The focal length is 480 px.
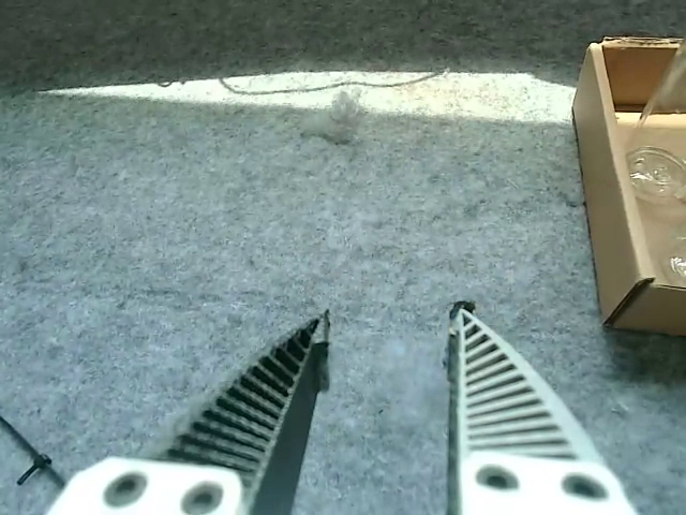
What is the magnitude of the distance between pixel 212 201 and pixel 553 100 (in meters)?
0.214

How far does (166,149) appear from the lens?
305mm

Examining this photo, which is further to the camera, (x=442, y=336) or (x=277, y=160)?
(x=277, y=160)

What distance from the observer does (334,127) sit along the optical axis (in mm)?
302

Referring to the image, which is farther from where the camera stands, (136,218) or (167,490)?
(136,218)

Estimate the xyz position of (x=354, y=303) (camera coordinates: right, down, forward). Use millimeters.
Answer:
(6, 23, 234)

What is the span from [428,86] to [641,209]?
0.479 feet

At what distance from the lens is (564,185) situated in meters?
0.261

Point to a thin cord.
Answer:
[339,84]

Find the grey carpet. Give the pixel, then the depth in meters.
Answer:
(213,235), 0.265 meters

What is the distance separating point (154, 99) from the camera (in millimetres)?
333

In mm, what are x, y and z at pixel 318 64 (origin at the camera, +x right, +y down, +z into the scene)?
(-17, -133, 337)

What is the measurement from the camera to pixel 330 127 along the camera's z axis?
30.2 centimetres

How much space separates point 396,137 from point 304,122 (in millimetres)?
59

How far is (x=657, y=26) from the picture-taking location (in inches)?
12.85

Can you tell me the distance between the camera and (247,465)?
86 mm

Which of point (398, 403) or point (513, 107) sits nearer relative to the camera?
point (398, 403)

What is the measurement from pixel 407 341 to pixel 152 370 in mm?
119

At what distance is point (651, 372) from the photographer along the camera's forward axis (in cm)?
20.3
